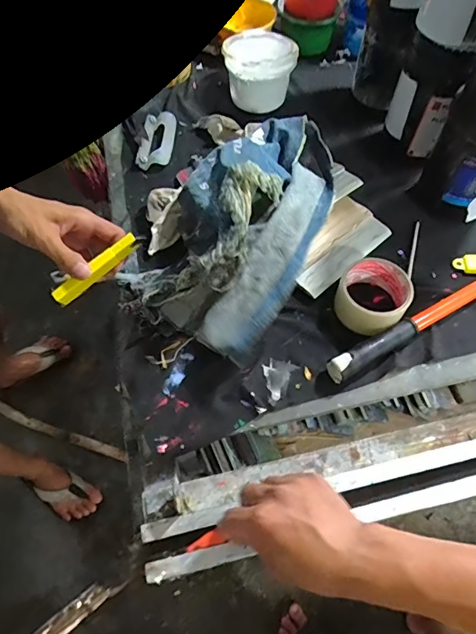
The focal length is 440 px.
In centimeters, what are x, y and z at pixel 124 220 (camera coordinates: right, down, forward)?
(-16.8, -14.4, 65.5)

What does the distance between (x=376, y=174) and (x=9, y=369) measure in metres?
1.150

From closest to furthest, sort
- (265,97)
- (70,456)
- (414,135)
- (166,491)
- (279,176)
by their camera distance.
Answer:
1. (166,491)
2. (279,176)
3. (414,135)
4. (265,97)
5. (70,456)

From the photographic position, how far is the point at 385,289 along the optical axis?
0.594 m

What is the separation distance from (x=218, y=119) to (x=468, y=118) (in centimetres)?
37.4

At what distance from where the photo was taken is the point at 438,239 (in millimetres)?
672

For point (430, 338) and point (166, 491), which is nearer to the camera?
point (166, 491)

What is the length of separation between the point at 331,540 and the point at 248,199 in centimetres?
35.1

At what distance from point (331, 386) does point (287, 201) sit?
0.761ft

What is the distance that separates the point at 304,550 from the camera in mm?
339

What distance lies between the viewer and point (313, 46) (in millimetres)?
865

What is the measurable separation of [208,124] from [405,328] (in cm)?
47.1

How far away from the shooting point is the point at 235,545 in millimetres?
418

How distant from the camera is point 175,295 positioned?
53.4cm

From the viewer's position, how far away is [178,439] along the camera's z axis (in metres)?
0.499

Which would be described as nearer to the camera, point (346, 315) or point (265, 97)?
point (346, 315)

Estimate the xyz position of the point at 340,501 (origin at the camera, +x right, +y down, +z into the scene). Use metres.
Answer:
(0.089, 0.160, 0.383)

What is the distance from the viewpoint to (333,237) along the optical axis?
2.017 feet

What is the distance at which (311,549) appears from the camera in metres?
0.339

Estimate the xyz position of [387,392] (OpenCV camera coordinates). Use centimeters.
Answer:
(17.6, 8.9, 52.0)

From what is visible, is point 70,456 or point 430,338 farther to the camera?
point 70,456

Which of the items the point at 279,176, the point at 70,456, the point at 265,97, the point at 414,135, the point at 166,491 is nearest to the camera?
the point at 166,491

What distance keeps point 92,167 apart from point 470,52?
55.2 centimetres
